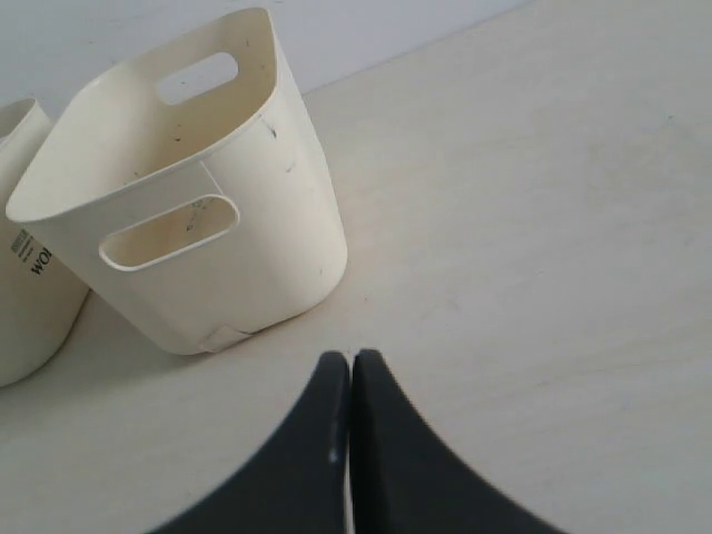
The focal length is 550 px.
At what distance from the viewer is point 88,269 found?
1.002ft

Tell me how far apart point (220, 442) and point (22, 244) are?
0.231 meters

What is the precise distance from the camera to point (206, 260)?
1.022ft

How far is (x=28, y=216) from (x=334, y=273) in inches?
7.25

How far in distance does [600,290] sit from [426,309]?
0.314 feet

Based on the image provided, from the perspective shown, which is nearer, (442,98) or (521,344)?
(521,344)

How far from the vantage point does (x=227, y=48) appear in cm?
47.5

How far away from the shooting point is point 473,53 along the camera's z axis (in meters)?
0.560

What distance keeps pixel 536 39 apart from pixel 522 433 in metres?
0.406

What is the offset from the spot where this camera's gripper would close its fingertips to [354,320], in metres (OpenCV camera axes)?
(0.000, 0.018, 0.227)

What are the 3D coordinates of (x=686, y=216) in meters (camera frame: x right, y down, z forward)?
(0.185, -0.015, 0.308)

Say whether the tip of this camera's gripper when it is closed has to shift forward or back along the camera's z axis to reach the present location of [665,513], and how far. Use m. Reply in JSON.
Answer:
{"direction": "forward", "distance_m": 0.089}

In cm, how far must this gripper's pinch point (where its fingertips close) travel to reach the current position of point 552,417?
16.9

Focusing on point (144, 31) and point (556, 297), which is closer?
point (556, 297)

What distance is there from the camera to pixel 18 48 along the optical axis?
1.946 feet

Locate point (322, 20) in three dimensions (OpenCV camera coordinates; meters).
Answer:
(-0.035, -0.241, 0.599)

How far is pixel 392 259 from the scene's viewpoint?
377 mm

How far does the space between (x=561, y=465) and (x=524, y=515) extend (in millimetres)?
200

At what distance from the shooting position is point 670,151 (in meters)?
0.350

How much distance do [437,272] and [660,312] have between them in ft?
0.412

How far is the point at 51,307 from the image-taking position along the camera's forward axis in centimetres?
44.2

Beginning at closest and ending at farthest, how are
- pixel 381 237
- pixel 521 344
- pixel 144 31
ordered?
pixel 521 344 < pixel 381 237 < pixel 144 31

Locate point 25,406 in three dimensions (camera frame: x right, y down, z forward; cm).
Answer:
(-24.6, 12.3, 41.4)

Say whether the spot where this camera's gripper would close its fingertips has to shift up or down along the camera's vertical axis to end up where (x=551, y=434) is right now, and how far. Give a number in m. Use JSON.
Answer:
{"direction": "down", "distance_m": 0.054}

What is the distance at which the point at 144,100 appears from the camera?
49.4 cm

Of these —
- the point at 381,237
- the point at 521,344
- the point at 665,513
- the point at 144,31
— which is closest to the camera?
the point at 665,513

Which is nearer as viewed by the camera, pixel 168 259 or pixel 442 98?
pixel 168 259
